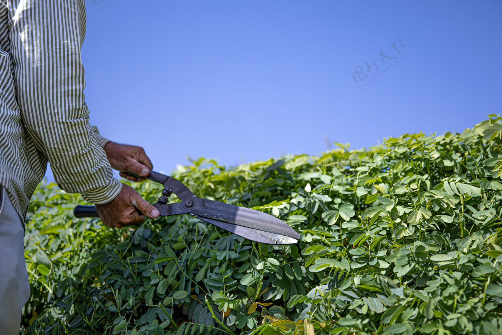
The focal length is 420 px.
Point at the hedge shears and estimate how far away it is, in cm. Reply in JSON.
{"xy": [213, 213], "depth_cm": 89.9}
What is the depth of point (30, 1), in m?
0.796
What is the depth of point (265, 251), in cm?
84.3
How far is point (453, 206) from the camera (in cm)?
78.8
